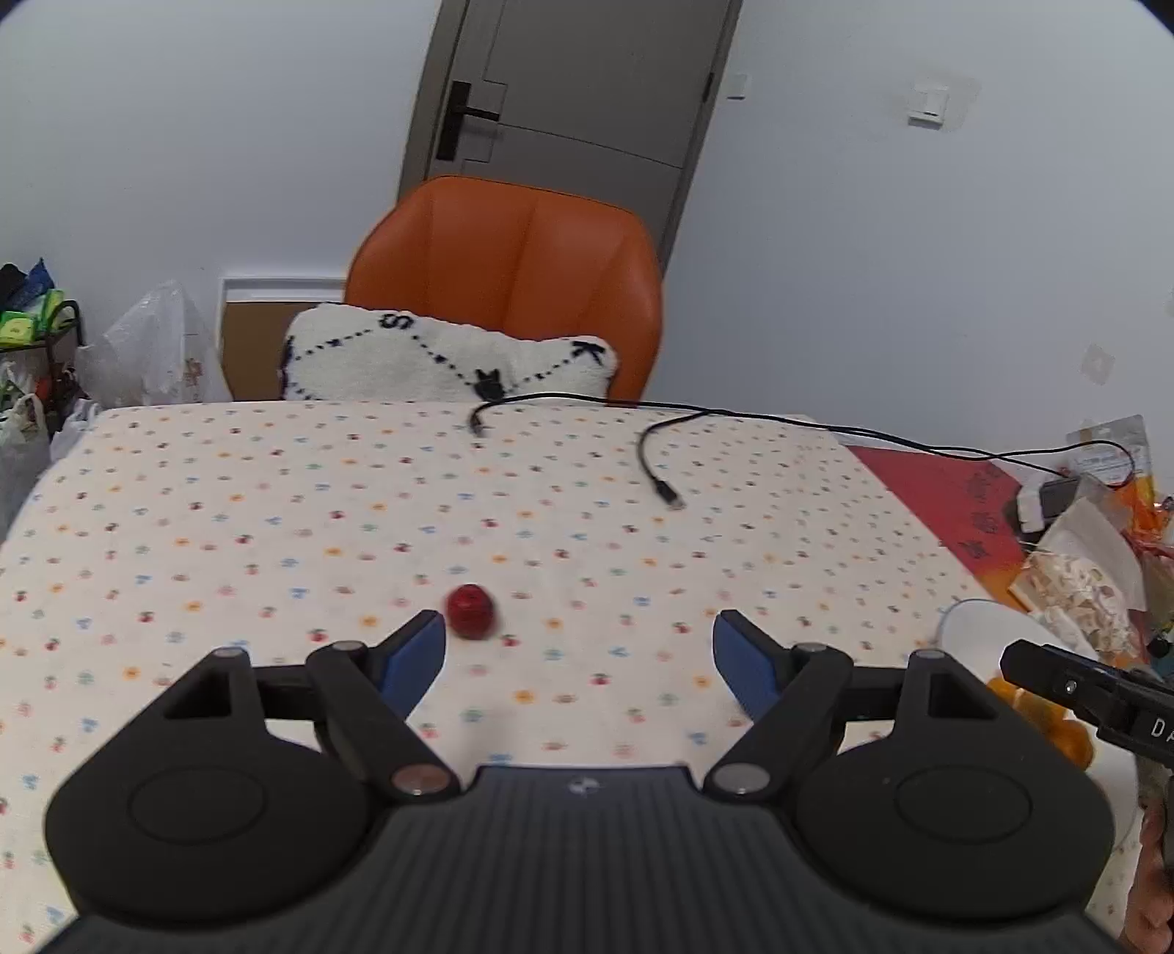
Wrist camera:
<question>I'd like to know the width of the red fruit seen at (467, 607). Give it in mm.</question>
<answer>roughly 22 mm</answer>
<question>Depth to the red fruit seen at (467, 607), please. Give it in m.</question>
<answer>roughly 0.237 m</answer>
